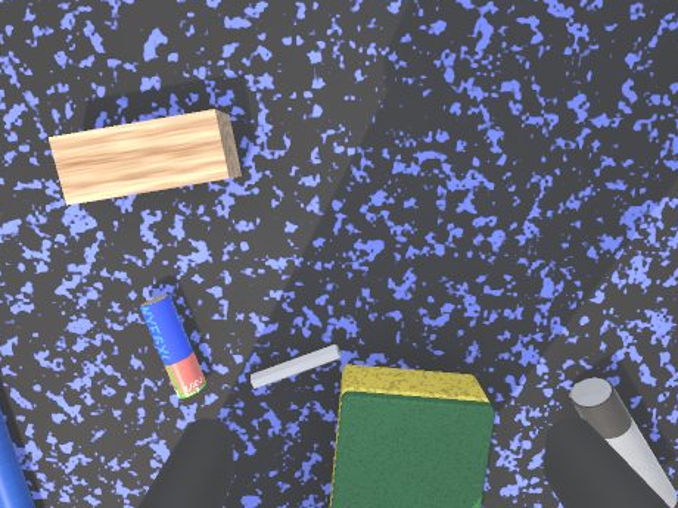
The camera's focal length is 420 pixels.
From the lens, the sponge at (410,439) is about 188 millimetres away.
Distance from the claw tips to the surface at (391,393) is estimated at 104 millimetres.
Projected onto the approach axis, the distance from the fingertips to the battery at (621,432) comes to 98 millimetres.
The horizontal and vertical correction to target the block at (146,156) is 95 millimetres left and 67 millimetres up.
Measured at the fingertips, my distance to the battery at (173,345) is 143 millimetres.
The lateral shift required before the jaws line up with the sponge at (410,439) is 20 millimetres right.
